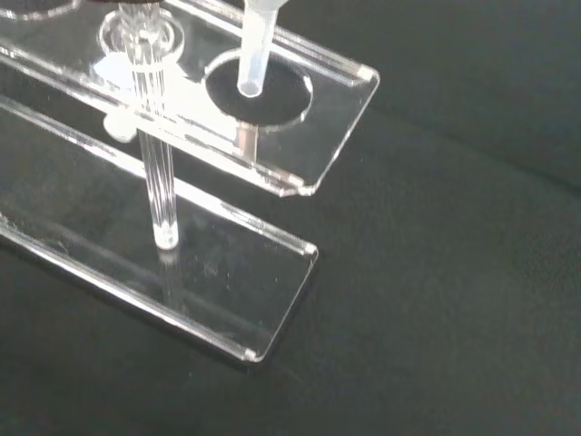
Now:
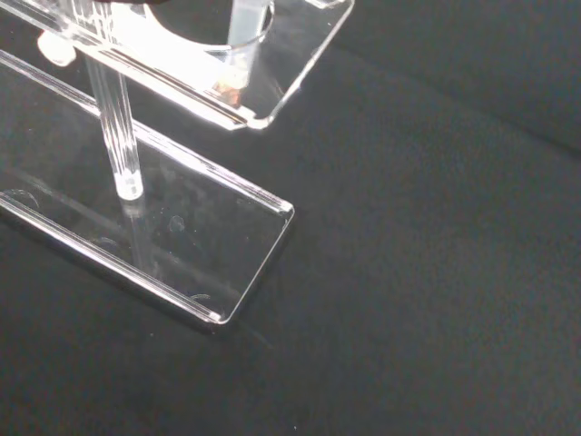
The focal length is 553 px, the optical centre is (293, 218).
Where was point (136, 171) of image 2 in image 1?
[174, 222]
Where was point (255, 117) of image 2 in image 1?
[304, 185]
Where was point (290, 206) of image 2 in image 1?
[314, 248]
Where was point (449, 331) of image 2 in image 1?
[468, 362]
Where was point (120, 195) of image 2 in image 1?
[157, 245]
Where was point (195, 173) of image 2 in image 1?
[225, 220]
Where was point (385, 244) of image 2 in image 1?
[403, 282]
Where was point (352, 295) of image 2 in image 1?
[376, 331]
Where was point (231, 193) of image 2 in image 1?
[259, 239]
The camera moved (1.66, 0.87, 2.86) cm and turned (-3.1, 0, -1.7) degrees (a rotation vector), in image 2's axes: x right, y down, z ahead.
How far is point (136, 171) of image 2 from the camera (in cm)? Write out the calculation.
Same point in image 1: (174, 222)
Lens distortion: small
Without the rotation = (174, 222) rotated by (3.1, 0, 1.7) degrees = (174, 189)
Parallax in x = 174 - 136 = 38 px
Pixels from centre = 174 - 293 = -119 px
Depth = (focal length * move right - pixels from centre * move ahead) / parallax = (553 * 1.66 - (-119) * 2.86) / 38 = (917.98 - (-340.34)) / 38 = 1258.32 / 38 = 33.1 cm
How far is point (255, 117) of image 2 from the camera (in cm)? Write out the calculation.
Same point in image 1: (304, 185)
Lens distortion: small
Without the rotation = (304, 185) rotated by (3.1, 0, 1.7) degrees = (305, 155)
Parallax in x = 305 - 255 = 50 px
Pixels from centre = 305 - 293 = 12 px
Depth = (focal length * move right - pixels from centre * move ahead) / parallax = (553 * 1.66 - 12 * 2.86) / 50 = (917.98 - 34.32) / 50 = 883.66 / 50 = 17.7 cm
